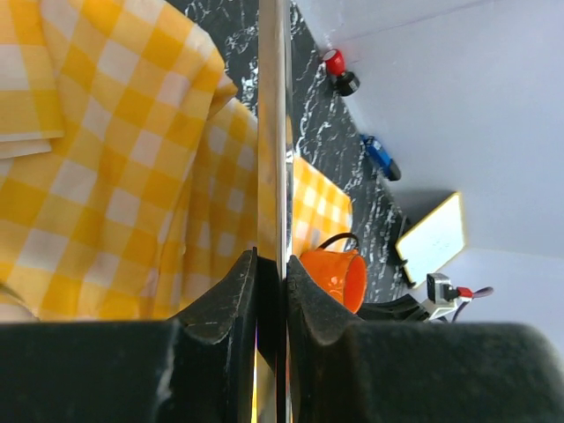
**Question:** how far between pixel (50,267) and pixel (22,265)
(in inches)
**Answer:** 0.7

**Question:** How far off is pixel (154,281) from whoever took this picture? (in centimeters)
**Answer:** 28.7

